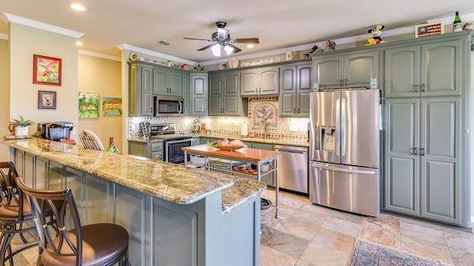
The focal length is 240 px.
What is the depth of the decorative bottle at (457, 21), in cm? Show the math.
Edge pixels: (457, 11), (457, 31)
Real span: about 25.6 cm
Span in the image = 31 - 11 = 20 px
Depth = focal length * real span / span in the image = 240 * 25.6 / 20 = 307.2 cm
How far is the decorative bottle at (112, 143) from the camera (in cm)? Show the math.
Edge pixels: (112, 136), (112, 152)
Real span: about 15.5 cm
Span in the image = 152 - 136 = 16 px
Depth = focal length * real span / span in the image = 240 * 15.5 / 16 = 232.5 cm
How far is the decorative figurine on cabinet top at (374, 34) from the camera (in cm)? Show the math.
Edge pixels: (375, 25), (375, 44)
Real span: about 27.9 cm
Span in the image = 44 - 25 = 19 px
Depth = focal length * real span / span in the image = 240 * 27.9 / 19 = 352.4 cm
